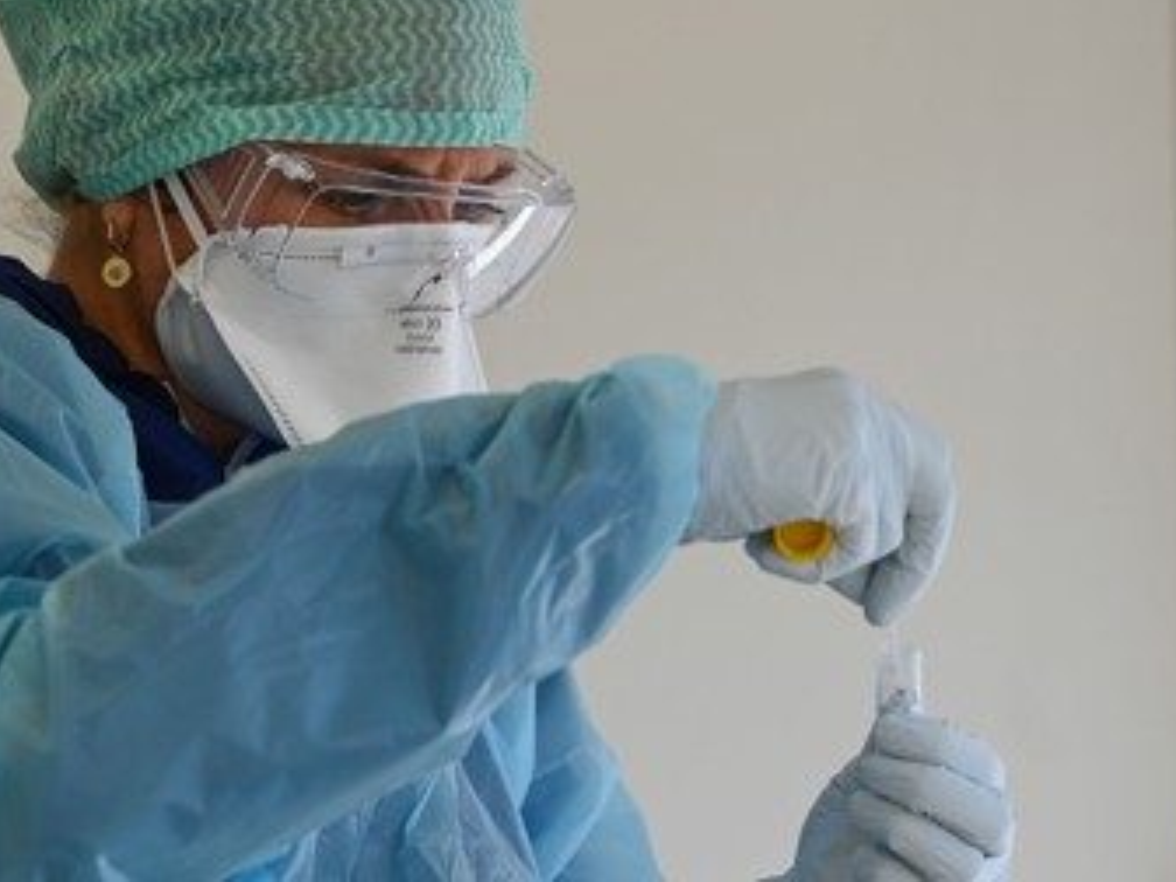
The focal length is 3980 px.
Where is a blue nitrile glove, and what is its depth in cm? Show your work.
Position in the image: (831, 484)
Edge pixels: (712, 414), (943, 554)
Apparent span = √((943 - 712)² + (554 - 414)²) = 270 px
Physical span ≈ 9.8 cm
Distance from the camera = focal length × physical span / apparent span = 3980 × 9.8 / 270 = 144.5 cm
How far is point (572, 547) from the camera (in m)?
1.381
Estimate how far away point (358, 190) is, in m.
1.707
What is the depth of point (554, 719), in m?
1.818
